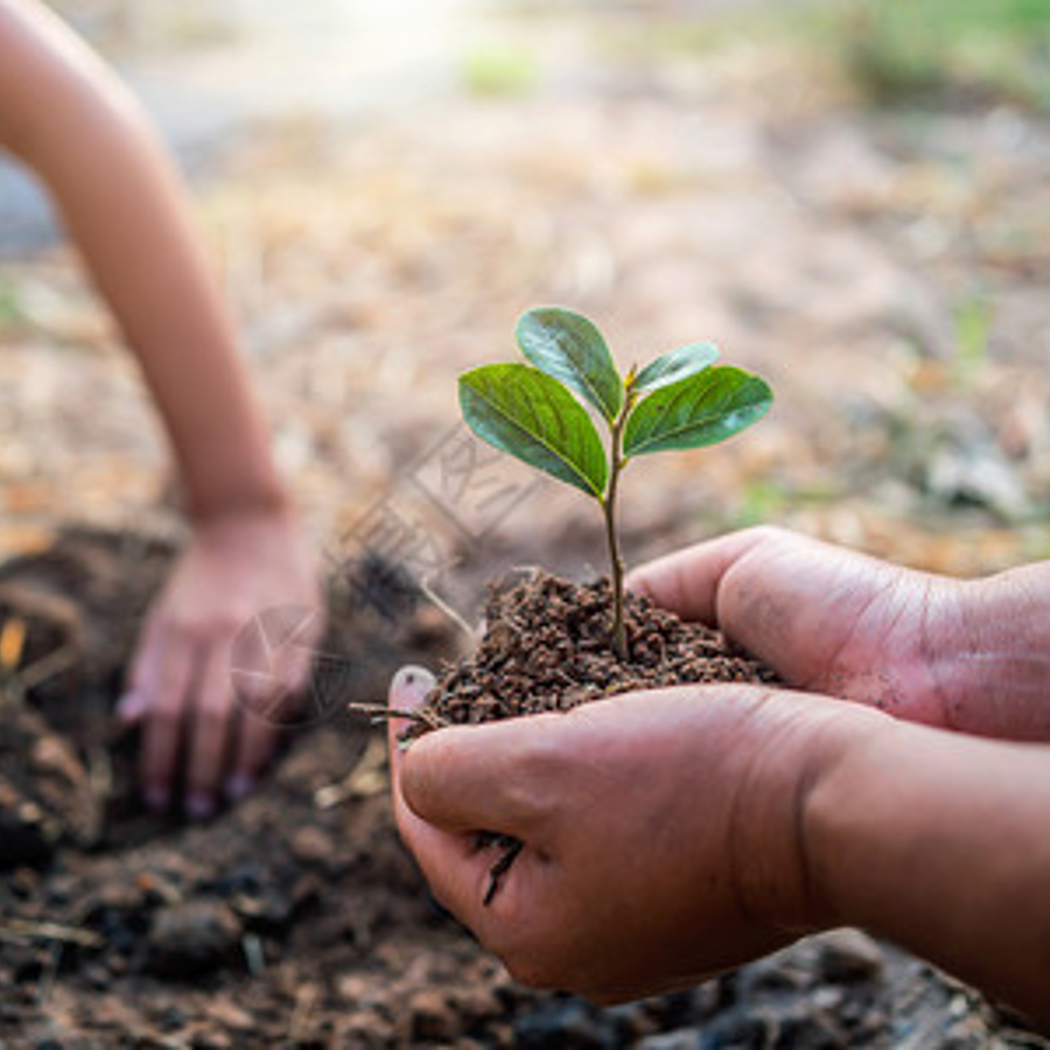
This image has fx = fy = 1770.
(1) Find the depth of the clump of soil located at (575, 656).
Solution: 531 millimeters
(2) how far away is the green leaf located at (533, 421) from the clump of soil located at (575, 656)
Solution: 74 millimeters
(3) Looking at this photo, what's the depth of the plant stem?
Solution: 508 millimeters
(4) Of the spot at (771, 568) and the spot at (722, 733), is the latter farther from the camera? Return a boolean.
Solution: false
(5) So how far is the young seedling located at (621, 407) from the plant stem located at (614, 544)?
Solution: 43 millimeters
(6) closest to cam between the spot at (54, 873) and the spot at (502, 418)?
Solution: the spot at (502, 418)
